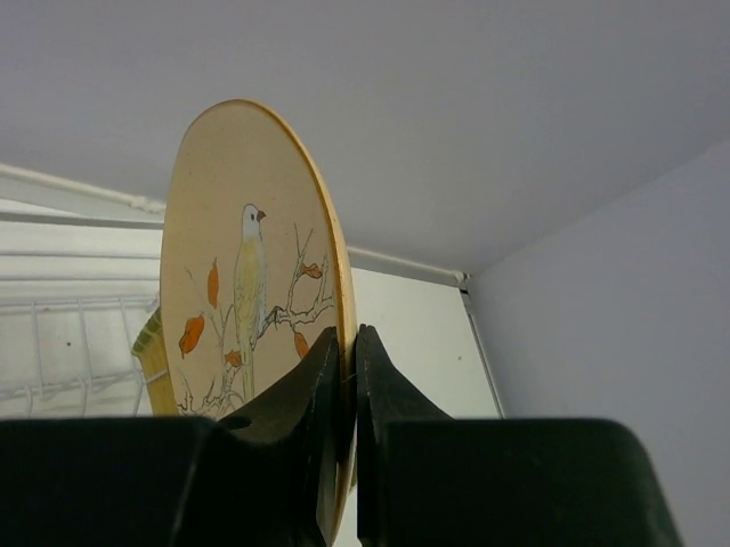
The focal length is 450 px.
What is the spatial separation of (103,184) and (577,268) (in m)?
0.63

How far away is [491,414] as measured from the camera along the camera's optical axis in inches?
26.21

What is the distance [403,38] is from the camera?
0.35m

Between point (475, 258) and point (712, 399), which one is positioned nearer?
point (712, 399)

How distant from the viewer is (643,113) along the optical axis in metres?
0.50

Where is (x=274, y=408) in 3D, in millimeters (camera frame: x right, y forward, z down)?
(-17, 81, 24)

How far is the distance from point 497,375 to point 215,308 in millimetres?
632

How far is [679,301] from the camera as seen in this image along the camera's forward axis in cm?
58.1

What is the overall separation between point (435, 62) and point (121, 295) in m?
0.34

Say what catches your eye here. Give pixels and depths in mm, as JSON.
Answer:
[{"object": "floral plate", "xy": [245, 296], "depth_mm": 202}]

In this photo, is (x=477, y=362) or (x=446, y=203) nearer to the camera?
(x=446, y=203)

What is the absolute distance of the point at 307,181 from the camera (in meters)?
0.16

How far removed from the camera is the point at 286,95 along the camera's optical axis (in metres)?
0.38

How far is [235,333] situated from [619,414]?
0.60 m

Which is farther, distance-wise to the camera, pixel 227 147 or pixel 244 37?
pixel 244 37

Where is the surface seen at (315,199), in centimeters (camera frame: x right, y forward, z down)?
(-1.8, 15.6, -2.7)

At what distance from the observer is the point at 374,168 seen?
49.0 centimetres

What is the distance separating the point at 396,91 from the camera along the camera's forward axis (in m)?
0.40
